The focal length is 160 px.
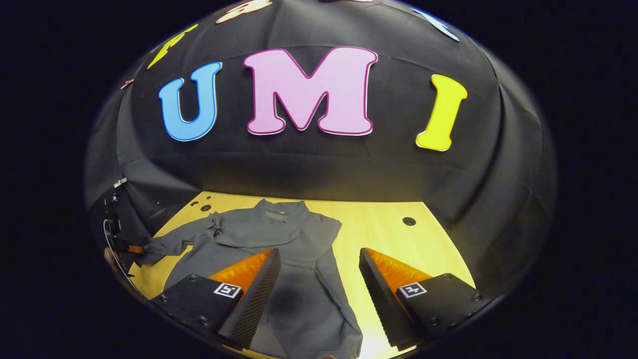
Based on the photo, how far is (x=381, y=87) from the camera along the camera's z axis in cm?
34.7

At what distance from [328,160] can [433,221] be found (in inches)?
19.87

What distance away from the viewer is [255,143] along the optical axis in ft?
1.543

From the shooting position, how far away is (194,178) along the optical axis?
1.900 ft

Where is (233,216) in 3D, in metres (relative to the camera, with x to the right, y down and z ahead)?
(-0.336, 0.141, 0.543)

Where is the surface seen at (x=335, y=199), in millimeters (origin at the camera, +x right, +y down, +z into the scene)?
(60, 71, 649)

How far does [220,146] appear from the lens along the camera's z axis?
1.546 ft

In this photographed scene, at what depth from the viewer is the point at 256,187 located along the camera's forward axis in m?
0.617

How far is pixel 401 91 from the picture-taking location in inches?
13.68

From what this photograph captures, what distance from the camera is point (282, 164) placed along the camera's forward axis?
53.1 cm

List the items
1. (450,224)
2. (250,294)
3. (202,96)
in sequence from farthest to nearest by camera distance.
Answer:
(450,224) > (202,96) > (250,294)

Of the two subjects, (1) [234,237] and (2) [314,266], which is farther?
(1) [234,237]

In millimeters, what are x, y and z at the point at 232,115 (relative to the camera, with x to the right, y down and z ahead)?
(-274, -239, 399)

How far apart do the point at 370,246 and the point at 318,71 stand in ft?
1.931

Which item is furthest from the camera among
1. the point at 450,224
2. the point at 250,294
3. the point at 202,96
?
the point at 450,224

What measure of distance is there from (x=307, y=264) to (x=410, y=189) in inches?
20.26

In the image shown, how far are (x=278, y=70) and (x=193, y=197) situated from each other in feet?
2.629

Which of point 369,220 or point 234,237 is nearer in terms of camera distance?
point 234,237

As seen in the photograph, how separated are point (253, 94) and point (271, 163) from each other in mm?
270

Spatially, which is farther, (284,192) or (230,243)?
(284,192)

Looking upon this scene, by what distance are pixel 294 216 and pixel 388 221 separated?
34.5cm

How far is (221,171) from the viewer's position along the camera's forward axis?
0.558m

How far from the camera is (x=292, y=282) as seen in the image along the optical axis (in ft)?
1.056
